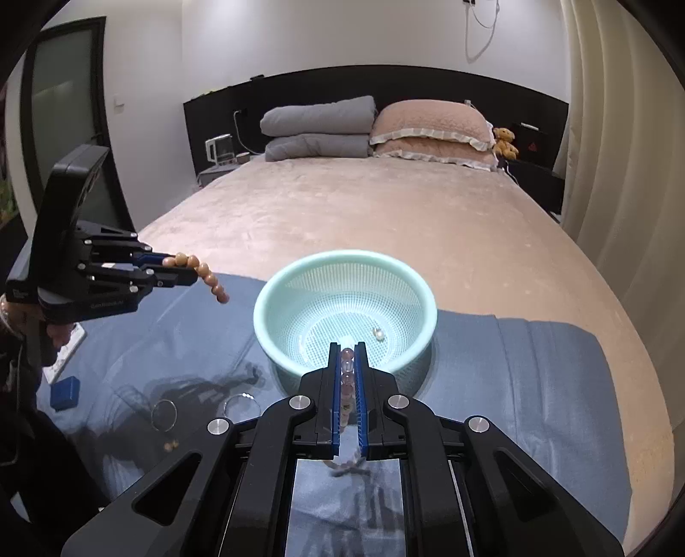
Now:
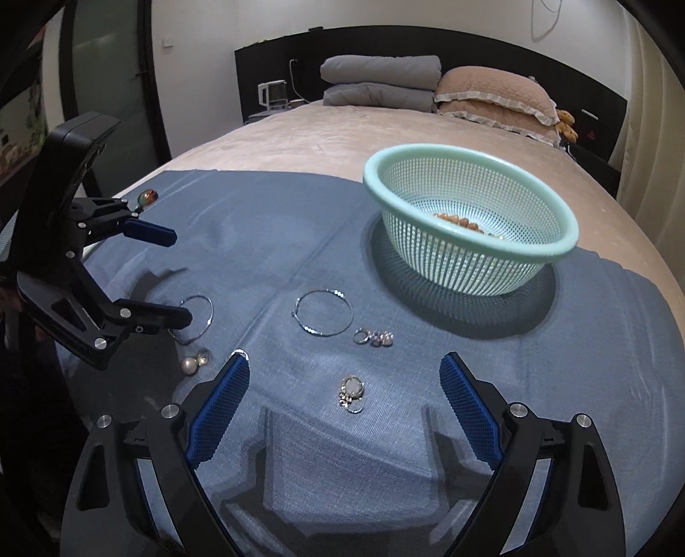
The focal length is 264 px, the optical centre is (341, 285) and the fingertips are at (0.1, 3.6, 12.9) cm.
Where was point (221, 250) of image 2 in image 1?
[175, 359]
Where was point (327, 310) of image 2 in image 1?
[244, 409]
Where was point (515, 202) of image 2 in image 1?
[398, 294]
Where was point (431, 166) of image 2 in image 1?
[322, 275]
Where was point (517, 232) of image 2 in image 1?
[402, 318]
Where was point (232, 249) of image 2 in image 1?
[182, 357]
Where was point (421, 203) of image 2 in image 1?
[319, 305]
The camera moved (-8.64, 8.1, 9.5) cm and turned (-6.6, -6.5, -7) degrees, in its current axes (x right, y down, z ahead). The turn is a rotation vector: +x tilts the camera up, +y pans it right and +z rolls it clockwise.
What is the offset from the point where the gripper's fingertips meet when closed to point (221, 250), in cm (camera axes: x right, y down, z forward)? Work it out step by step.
In image 1: (175, 359)
Lens distortion: too large to triangulate
Depth ≈ 26.1 cm
Right of the camera ≈ -12.9 cm
Down from the camera ≈ -3.8 cm
Offset = (right, down, depth) - fingertips = (-12.9, -3.8, 26.1) - (0.1, 3.6, 12.9) = (-13.0, -7.4, 13.2) cm
Would closing now pinch that exact spot? no
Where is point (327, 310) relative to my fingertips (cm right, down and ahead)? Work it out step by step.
In image 1: (244, 409)
Lens distortion: too large to triangulate
Depth ≈ 20.0 cm
Right of the camera = (x - centre x) × depth / focal length = (327 - 341) × 20.0 / 264 = -1.1 cm
Down from the camera = (y - centre y) × depth / focal length = (310 - 285) × 20.0 / 264 = 1.9 cm
Offset = (right, down, depth) - fingertips = (-1.1, 1.9, 20.0) - (0.1, 3.6, 12.9) = (-1.2, -1.7, 7.1) cm
Would closing now pinch that exact spot? no
